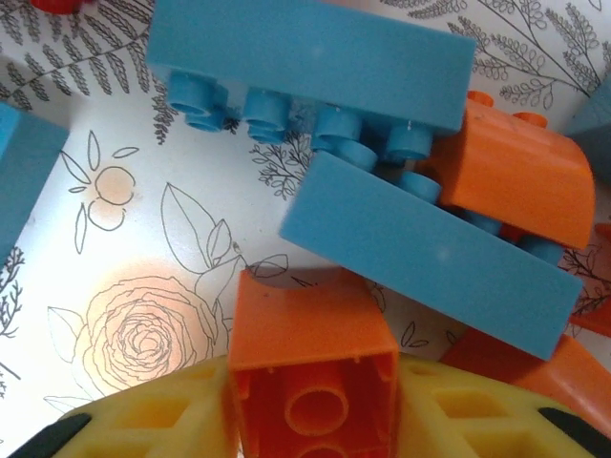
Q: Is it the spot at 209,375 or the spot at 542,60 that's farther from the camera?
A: From the camera's viewpoint, the farther of the spot at 209,375 and the spot at 542,60 is the spot at 542,60.
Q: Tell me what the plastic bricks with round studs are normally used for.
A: They are normally snapped together to build things in play.
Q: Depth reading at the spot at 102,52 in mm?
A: The range from the camera to the spot at 102,52 is 98 mm.
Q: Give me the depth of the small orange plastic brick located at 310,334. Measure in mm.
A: The small orange plastic brick located at 310,334 is at a depth of 75 mm.
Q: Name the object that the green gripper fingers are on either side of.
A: The gripper fingers are yellow, not green, and they are on either side of an orange toy brick.
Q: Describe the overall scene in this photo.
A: Several blue and orange plastic toy bricks lie scattered on a white surface printed with line-drawn flowers and leaves. At the bottom, yellow gripper fingers with black parts are on either side of an orange brick whose hollow underside is visible.
